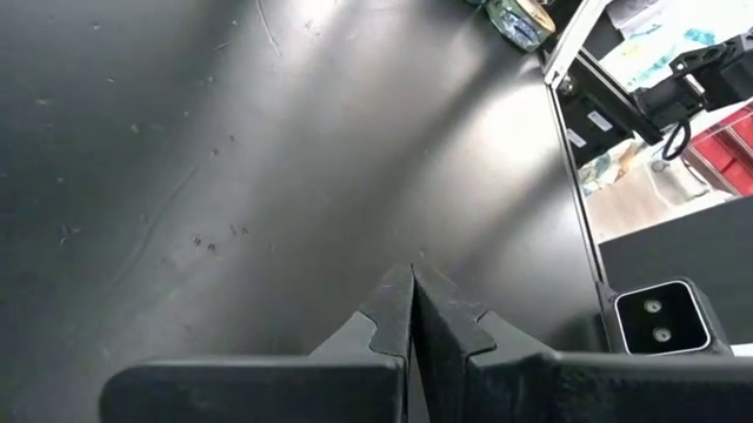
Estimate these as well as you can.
### To grab the gold-lidded tin at column 519, row 17, do I steer left or right?
Right.

### How far forward is the gold-lidded tin at column 519, row 17, measured from the fingertips along where the gripper points? Give it in millimeters.
Approximately 369 millimeters.

### How should the TCP move vertically in its camera image, up or down, to point straight at the gold-lidded tin at column 519, row 17?
Up.

